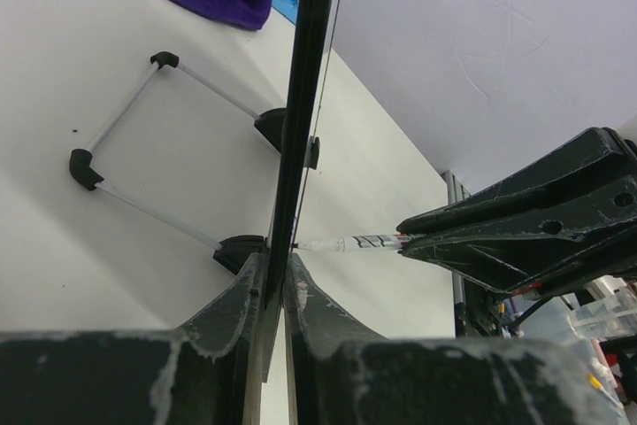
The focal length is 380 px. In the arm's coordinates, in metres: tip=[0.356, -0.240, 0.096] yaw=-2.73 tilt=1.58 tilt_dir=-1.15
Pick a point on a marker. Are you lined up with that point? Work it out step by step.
Marker: at (389, 243)
Spot straight below the gripper: (169, 336)
Error right in the image ~ 0.100 m
Error up in the image ~ 0.058 m
Image right, in the arm's axes = (cos(yaw), sin(yaw)) = (cos(-2.73), sin(-2.73)) = (-0.916, -0.400)
Image up, in the arm's axes = (-sin(yaw), cos(yaw)) = (0.400, -0.916)
Move = error right * image right + error up * image up = 0.100 * (-0.916, -0.400) + 0.058 * (0.400, -0.916) = (-0.068, -0.093) m
Goal = tip + move = (0.356, -0.240) + (-0.068, -0.093) = (0.288, -0.333) m
Distance to move = sqrt((-0.068)**2 + (-0.093)**2) = 0.115 m
Lined up (within 0.02 m)? 0.115 >= 0.02, so no
